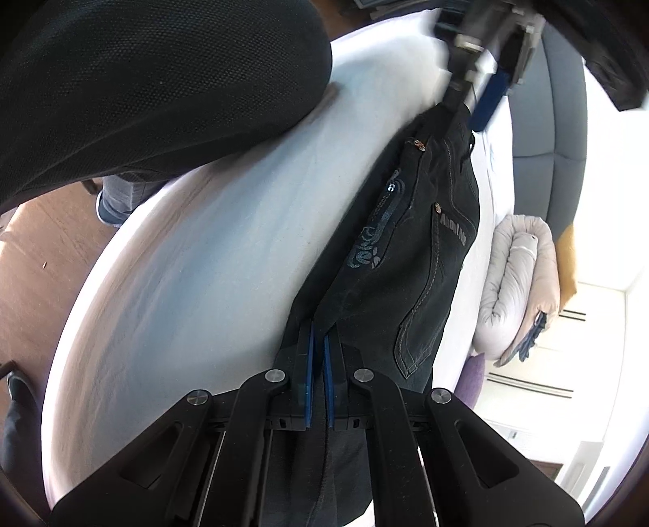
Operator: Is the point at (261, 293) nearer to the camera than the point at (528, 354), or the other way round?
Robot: the point at (261, 293)
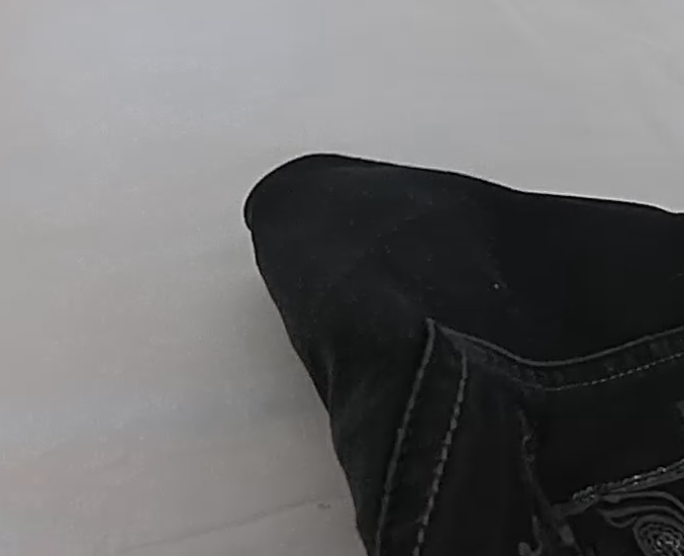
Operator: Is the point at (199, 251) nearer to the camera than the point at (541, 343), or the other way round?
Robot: the point at (541, 343)
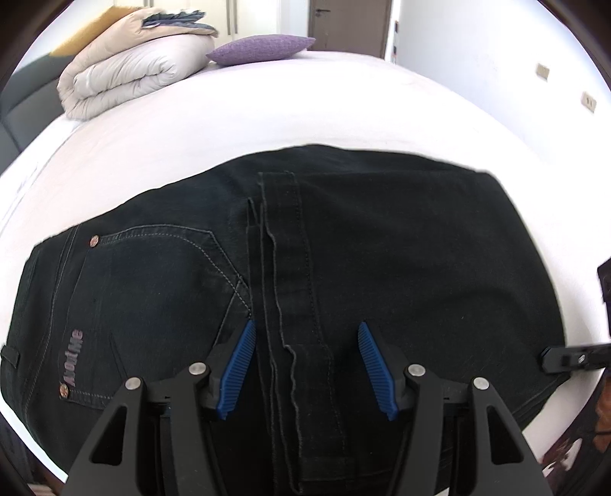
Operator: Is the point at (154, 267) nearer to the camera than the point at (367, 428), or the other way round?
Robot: the point at (367, 428)
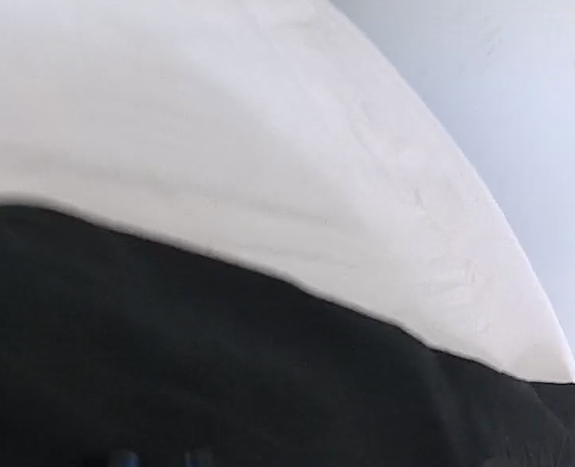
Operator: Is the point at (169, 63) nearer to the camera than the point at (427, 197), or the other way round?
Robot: the point at (169, 63)
